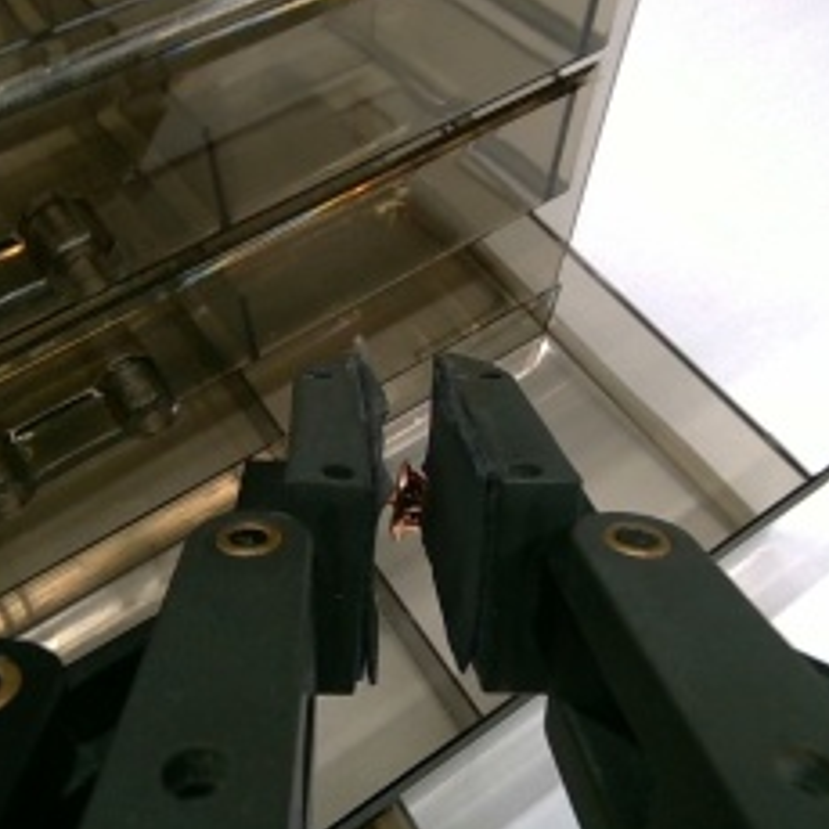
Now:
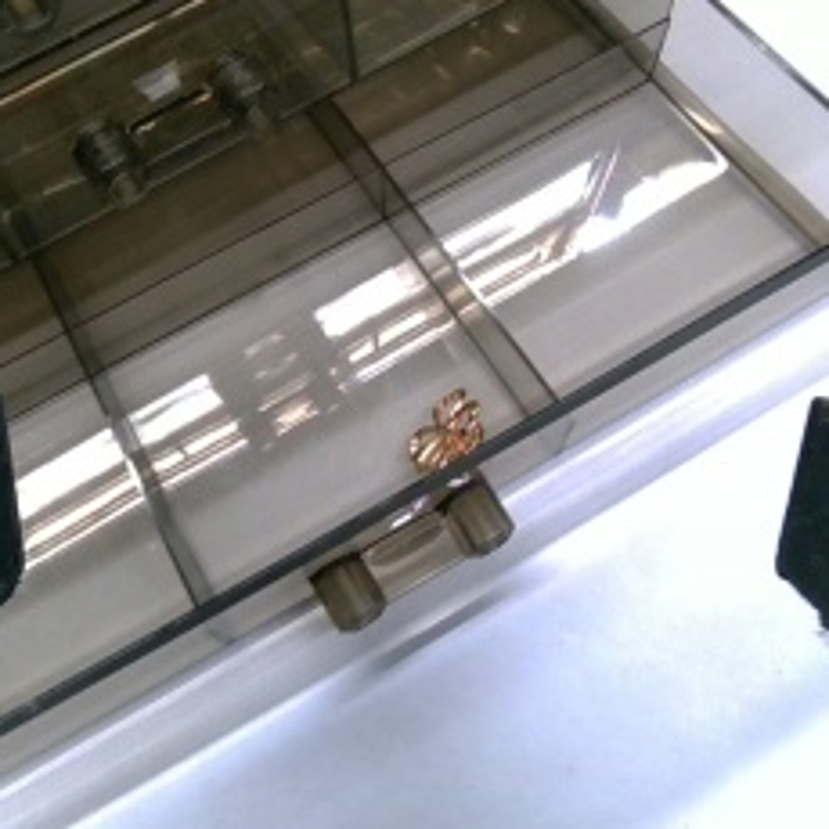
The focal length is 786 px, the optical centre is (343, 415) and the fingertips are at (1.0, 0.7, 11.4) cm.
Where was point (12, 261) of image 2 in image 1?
out of view
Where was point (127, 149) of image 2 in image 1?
[9, 466]
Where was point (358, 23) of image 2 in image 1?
[257, 317]
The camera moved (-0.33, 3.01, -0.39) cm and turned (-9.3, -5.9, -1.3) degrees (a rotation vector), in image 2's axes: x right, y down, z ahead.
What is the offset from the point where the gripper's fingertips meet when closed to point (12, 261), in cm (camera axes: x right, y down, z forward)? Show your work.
In image 1: out of view, so can't triangulate
Estimated depth ≈ 14.3 cm
Right of the camera = (x - centre x) · depth / focal length = (12 - 343) · 14.3 / 786 = -6.0 cm
Down from the camera = (y - centre y) · depth / focal length = (261 - 415) · 14.3 / 786 = -2.8 cm
Offset = (right, down, depth) - fingertips = (-6.0, -2.8, 14.3) - (1.0, 0.7, 11.4) = (-7.0, -3.5, 2.9) cm
Is that point where the fingertips would close? no
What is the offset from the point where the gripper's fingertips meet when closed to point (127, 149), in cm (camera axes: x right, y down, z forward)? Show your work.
In image 1: (9, 466)
Lens distortion: small
Without the rotation = (9, 466) rotated by (9.3, 5.9, 1.3) degrees = (100, 332)
Disparity in y = 332 - 149 = 183 px
Pixels from centre = 332 - 415 = -83 px
Depth = (focal length · move down - pixels from centre · move ahead) / disparity = (786 · 3.01 - (-83) · (-0.39)) / 183 = (2365.86 - 32.37) / 183 = 2333.49 / 183 = 12.8 cm
Right of the camera = (x - centre x) · depth / focal length = (127 - 343) · 12.8 / 786 = -3.5 cm
Down from the camera = (y - centre y) · depth / focal length = (149 - 415) · 12.8 / 786 = -4.3 cm
Offset = (right, down, depth) - fingertips = (-3.5, -4.3, 12.8) - (1.0, 0.7, 11.4) = (-4.5, -5.0, 1.4) cm
Is that point where the fingertips would close? no
